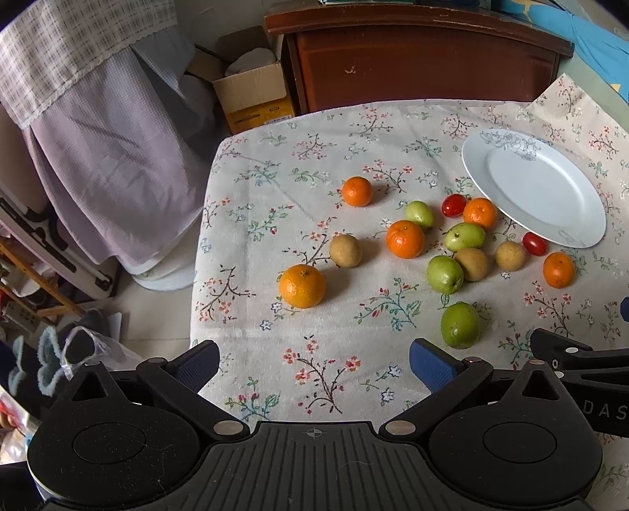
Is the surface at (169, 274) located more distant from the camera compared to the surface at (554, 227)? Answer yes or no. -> Yes.
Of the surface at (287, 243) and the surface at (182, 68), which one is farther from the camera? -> Measured from the camera, the farther of the surface at (182, 68) and the surface at (287, 243) is the surface at (182, 68).
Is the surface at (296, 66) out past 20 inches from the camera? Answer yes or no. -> No.
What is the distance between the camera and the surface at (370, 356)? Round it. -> Relative to the camera, the surface at (370, 356) sits at a depth of 8 inches.
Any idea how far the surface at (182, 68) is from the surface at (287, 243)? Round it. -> The segment joining the surface at (182, 68) and the surface at (287, 243) has a length of 16 inches.
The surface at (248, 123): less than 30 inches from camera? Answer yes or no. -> Yes.
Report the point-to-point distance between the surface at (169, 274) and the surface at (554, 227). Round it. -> Between the surface at (169, 274) and the surface at (554, 227), the distance is 28 inches.
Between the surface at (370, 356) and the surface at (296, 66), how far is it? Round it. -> The surface at (296, 66) and the surface at (370, 356) sit about 14 inches from each other.
